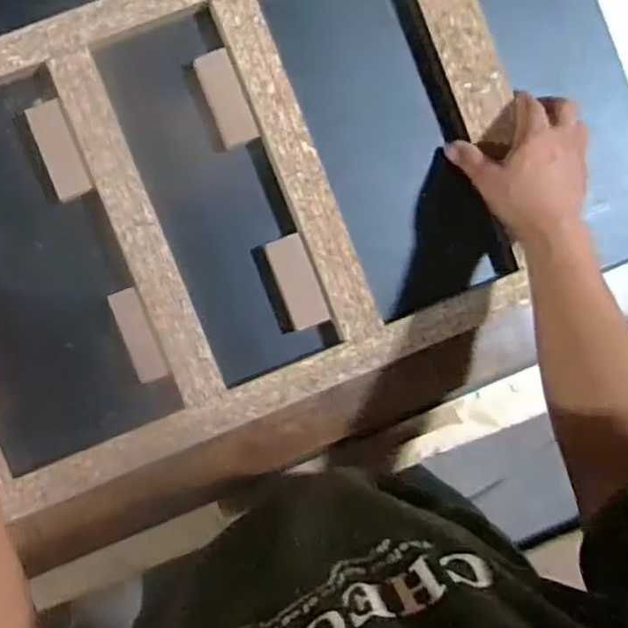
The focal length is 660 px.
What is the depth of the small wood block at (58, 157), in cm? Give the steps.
Edges: (38, 103), (76, 198)
Real size ≈ 8.6 cm
Size in pixels = √((76 − 38)² + (198 − 103)²) = 102 px
Distance from the camera = focal length × real size / size in pixels = 660 × 8.6 / 102 = 55.6 cm
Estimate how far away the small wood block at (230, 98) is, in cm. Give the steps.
Edges: (207, 53), (243, 145)
Real size ≈ 8.4 cm
Size in pixels = √((243 − 207)² + (145 − 53)²) = 99 px
Distance from the camera = focal length × real size / size in pixels = 660 × 8.4 / 99 = 56.0 cm
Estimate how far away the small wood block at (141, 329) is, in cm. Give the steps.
Edges: (121, 290), (156, 381)
Real size ≈ 8.3 cm
Size in pixels = √((156 − 121)² + (381 − 290)²) = 97 px
Distance from the camera = focal length × real size / size in pixels = 660 × 8.3 / 97 = 56.5 cm
